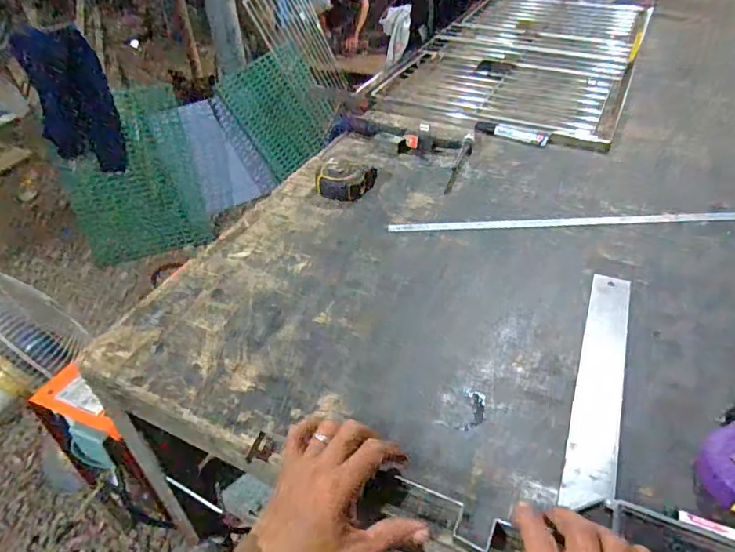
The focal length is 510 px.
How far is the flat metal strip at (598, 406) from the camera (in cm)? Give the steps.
Edges: (620, 278), (584, 507)
Real size ≈ 24.2 cm
Size in the image = √((620 − 584)² + (507 − 278)²) = 232 px
Distance = focal length × real size / size in the image = 510 × 24.2 / 232 = 53.2 cm
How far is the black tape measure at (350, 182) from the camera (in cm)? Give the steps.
Edges: (314, 179), (376, 179)
Real size ≈ 9.7 cm
Size in the image = 376 − 314 = 62 px
Distance = focal length × real size / size in the image = 510 × 9.7 / 62 = 79.8 cm
